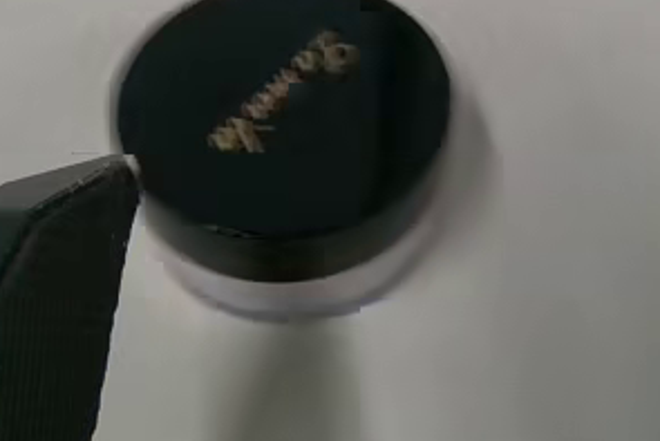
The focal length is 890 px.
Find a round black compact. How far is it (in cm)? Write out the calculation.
Position in the image: (283, 108)
Edge pixels: (117, 131), (440, 163)
Apparent size = sqrt((440 - 117)^2 + (163 - 131)^2) = 325 px
Actual size: about 4.9 cm
Depth = focal length * actual size / apparent size = 890 * 4.9 / 325 = 13.4 cm
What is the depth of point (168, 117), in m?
0.135
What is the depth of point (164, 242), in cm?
13.6
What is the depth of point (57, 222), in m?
0.076
